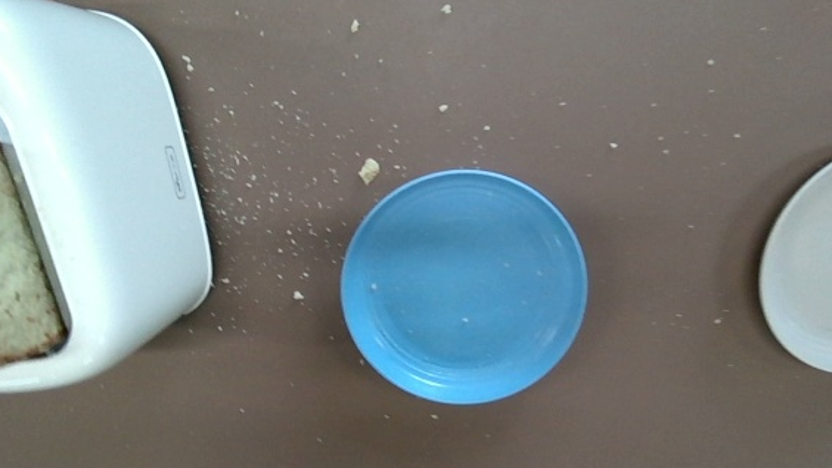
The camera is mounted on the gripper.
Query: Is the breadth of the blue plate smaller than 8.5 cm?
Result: Nope.
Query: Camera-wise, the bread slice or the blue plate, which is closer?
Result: The bread slice.
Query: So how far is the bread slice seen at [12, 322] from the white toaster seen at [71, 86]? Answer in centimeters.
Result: 13.1 cm.
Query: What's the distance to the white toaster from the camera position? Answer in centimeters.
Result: 30.8 cm.
